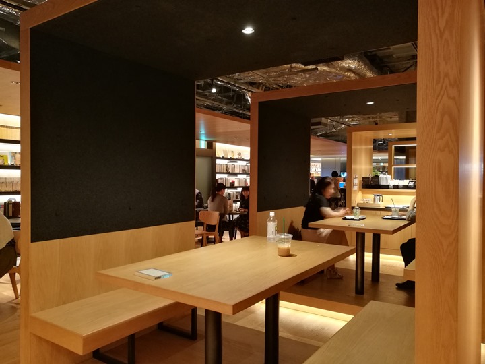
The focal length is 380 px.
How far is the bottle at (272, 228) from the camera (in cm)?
274.3
